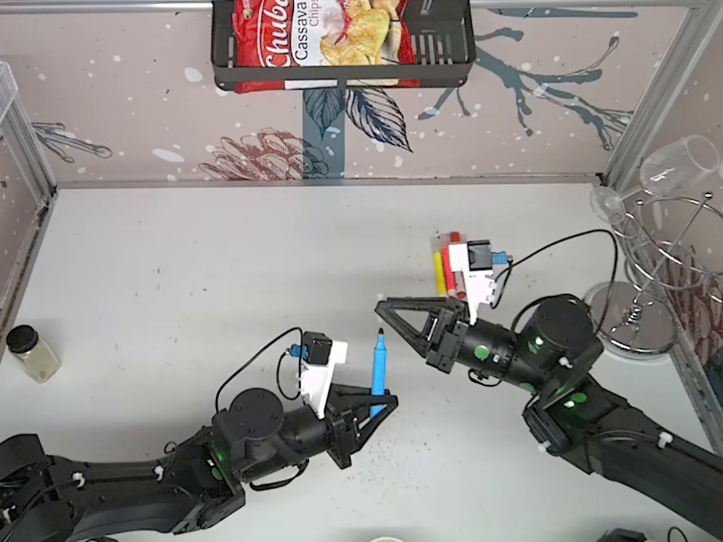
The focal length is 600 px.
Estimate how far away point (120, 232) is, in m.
1.166
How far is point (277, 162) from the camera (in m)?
1.248
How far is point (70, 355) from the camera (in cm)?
98.2
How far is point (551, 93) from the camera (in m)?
1.125
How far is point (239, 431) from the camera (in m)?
0.598
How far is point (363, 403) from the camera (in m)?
0.696
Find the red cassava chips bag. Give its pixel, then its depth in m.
(295, 29), 0.899 m
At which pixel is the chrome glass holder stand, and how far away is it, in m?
(684, 250), 1.032 m
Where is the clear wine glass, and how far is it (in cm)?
(689, 158), 81.7 cm
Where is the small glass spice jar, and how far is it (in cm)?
(39, 359), 91.8 cm
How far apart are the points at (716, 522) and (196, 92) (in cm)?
96.6
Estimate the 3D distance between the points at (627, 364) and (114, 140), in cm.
102.0
